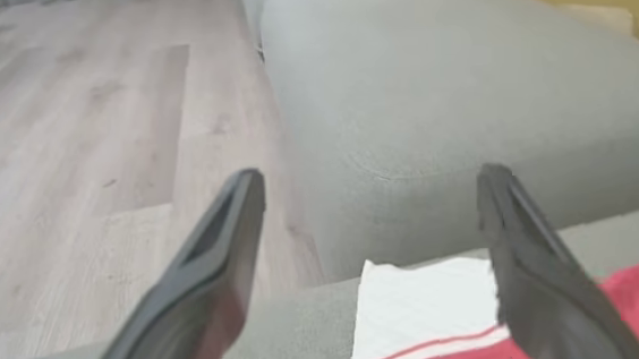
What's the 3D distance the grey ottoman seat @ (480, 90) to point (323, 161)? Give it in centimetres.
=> Roughly 21.9 centimetres
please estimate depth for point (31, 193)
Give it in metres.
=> Roughly 1.342 metres
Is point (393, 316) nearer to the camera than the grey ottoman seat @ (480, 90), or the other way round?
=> Point (393, 316)
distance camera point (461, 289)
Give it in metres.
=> Roughly 0.380 metres
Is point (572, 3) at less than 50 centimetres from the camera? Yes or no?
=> No
